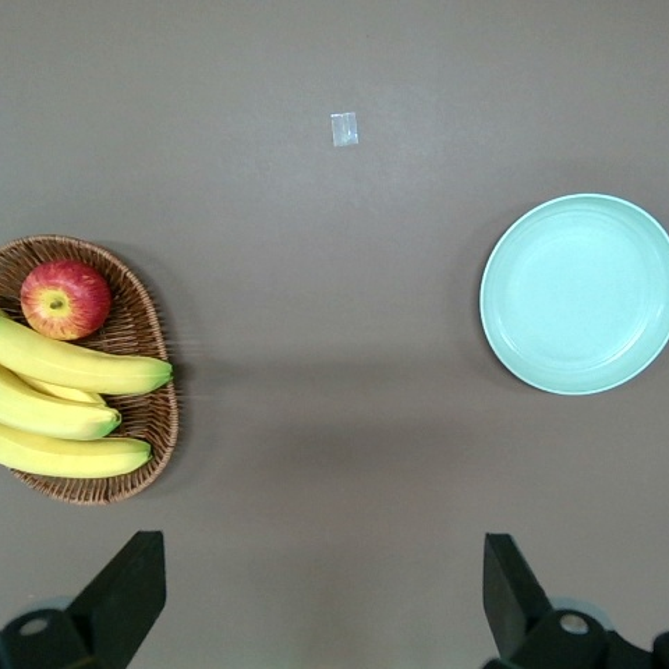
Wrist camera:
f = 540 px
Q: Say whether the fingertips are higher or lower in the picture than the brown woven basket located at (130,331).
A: Lower.
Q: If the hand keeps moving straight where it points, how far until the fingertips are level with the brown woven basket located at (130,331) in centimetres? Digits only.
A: 38.1
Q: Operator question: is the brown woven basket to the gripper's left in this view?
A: Yep.
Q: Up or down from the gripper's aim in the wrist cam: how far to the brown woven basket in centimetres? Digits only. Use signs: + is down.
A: -3.9
